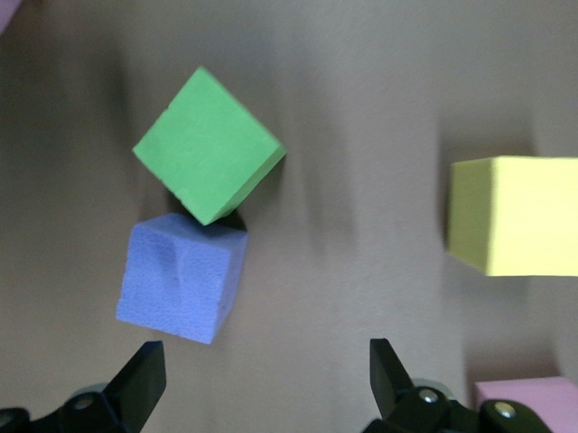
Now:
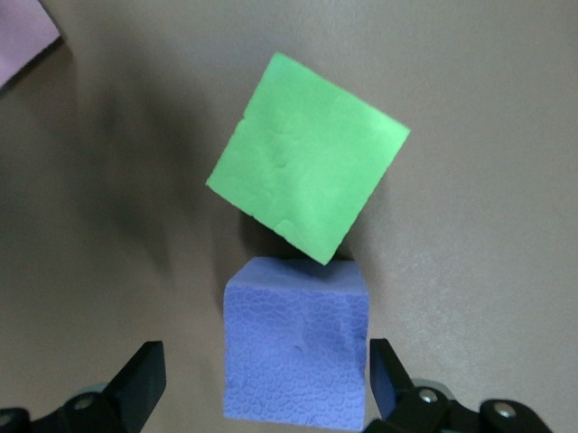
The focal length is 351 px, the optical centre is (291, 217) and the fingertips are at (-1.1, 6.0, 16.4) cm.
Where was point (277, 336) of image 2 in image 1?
[163, 268]
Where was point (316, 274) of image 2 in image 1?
[207, 233]
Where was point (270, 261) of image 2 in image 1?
[181, 218]
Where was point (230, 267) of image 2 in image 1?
[152, 217]
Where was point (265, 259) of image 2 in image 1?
[178, 216]
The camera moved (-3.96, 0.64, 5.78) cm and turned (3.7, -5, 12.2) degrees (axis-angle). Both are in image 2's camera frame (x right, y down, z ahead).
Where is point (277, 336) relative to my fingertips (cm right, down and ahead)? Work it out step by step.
In image 1: (163, 268)
Lens distortion: small
Without the rotation = (163, 268) rotated by (-3.7, 5, -12.2) degrees = (211, 312)
Parallax in x = 211 - 277 = -66 px
Pixels from centre = 211 - 291 = -80 px
Depth = (focal length * move right - pixels from centre * move ahead) / parallax = (351 * (-3.96) - (-80) * 5.78) / (-66) = (-1389.96 - (-462.4)) / (-66) = -927.56 / (-66) = 14.1 cm
Right of the camera = (x - centre x) * depth / focal length = (277 - 291) * 14.1 / 351 = -0.6 cm
Down from the camera = (y - centre y) * depth / focal length = (336 - 217) * 14.1 / 351 = 4.8 cm
Offset = (right, down, depth) - fingertips = (-0.6, 4.8, 14.1) - (-1.1, 6.0, 16.4) = (0.5, -1.2, -2.3) cm
Would the fingertips close on that exact spot? maybe
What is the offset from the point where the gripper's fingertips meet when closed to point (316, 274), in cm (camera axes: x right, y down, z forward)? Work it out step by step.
In image 1: (207, 233)
Lens distortion: small
Without the rotation = (207, 233) rotated by (-3.7, 5, -12.2) degrees = (246, 269)
Parallax in x = 246 - 316 = -70 px
Pixels from centre = 246 - 291 = -45 px
Depth = (focal length * move right - pixels from centre * move ahead) / parallax = (351 * (-3.96) - (-45) * 5.78) / (-70) = (-1389.96 - (-260.1)) / (-70) = -1129.86 / (-70) = 16.1 cm
Right of the camera = (x - centre x) * depth / focal length = (316 - 291) * 16.1 / 351 = 1.1 cm
Down from the camera = (y - centre y) * depth / focal length = (274 - 217) * 16.1 / 351 = 2.6 cm
Offset = (right, down, depth) - fingertips = (1.1, 2.6, 16.1) - (-1.1, 6.0, 16.4) = (2.2, -3.4, -0.3) cm
Would the fingertips close on that exact spot? no
